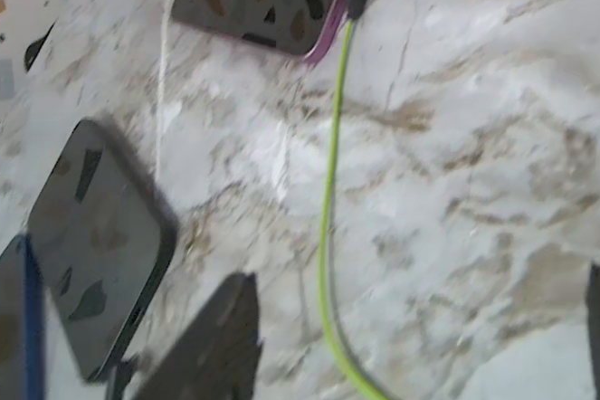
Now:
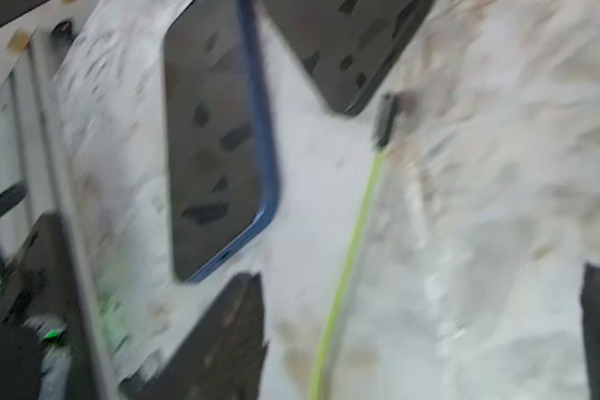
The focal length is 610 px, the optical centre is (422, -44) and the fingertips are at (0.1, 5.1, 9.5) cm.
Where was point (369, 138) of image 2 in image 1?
out of view
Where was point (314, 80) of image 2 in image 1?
[74, 348]
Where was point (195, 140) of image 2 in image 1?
out of view
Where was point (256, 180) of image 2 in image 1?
out of view
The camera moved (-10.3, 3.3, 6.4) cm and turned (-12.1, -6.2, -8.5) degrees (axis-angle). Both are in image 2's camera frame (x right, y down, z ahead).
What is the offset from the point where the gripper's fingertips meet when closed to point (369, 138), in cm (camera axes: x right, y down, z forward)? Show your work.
In image 1: out of view, so can't triangulate
Depth ≈ 24.9 cm
Right of the camera ≈ -2.2 cm
Down from the camera ≈ 6.9 cm
From the fingertips = (right, down, depth) - fingertips = (-2.2, 6.9, 24.9) - (0.1, 5.1, 9.5) = (-2.3, 1.8, 15.4) cm
Between the fingers? no
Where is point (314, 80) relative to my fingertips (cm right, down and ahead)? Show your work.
In image 1: (74, 348)
Lens distortion: small
With the camera's turn undone = (74, 348) rotated by (12.1, 6.2, 8.5) degrees = (146, 130)
Disparity in x = 146 - 314 = -168 px
Pixels from centre = 146 - 422 = -276 px
Depth = (focal length · move right - pixels from centre · move ahead) / disparity = (610 · (-10.3) - (-276) · 6.4) / (-168) = (-6283 - (-1766.4)) / (-168) = -4516.6 / (-168) = 26.9 cm
Right of the camera ≈ -4.7 cm
Down from the camera ≈ 5.1 cm
From the fingertips = (right, down, depth) - fingertips = (-4.7, 5.1, 26.9) - (0.1, 5.1, 9.5) = (-4.8, 0.0, 17.4) cm
Between the fingers? no
